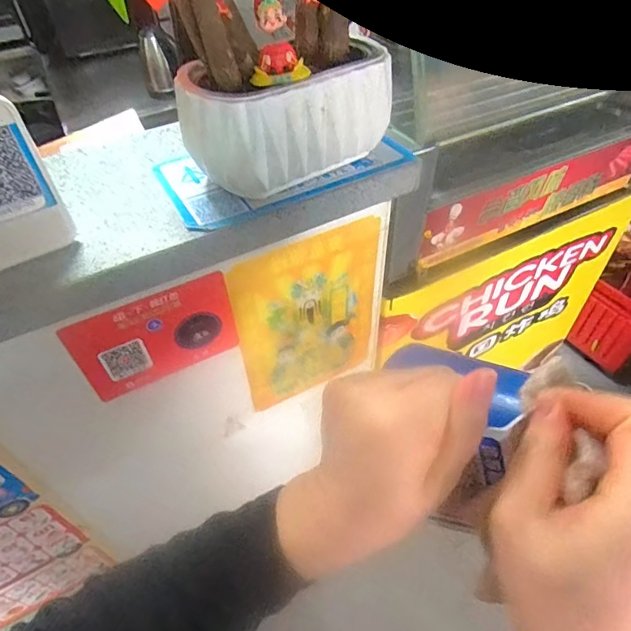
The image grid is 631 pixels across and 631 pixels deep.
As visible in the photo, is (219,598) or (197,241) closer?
(219,598)

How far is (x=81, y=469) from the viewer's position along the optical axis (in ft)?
1.825

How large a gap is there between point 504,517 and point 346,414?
0.083 metres

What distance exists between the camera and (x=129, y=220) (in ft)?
1.366

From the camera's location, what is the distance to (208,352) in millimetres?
515

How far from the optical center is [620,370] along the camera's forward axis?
1.677m

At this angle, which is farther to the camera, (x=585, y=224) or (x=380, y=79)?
(x=585, y=224)

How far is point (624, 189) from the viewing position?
828 millimetres

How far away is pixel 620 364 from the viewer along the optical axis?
1.666 metres

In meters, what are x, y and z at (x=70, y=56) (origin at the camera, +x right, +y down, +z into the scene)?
(-1.141, -1.210, 2.099)

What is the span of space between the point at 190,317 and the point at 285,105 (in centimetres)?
22.9

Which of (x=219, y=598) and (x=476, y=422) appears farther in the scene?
(x=219, y=598)

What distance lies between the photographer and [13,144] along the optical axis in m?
0.337

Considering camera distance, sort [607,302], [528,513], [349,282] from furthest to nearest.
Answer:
1. [607,302]
2. [349,282]
3. [528,513]

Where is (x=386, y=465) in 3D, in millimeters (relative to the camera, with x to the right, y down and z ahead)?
(33, 70, 211)

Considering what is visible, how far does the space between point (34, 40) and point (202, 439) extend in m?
2.199

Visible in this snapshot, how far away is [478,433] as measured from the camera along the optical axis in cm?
21.1

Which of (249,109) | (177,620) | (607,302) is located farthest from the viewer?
(607,302)

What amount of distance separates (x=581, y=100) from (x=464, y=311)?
0.398 meters

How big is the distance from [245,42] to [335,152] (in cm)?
11.8

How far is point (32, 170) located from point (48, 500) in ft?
1.348

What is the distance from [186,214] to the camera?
1.360ft

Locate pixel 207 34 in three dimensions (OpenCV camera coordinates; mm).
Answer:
(-80, -208, 333)
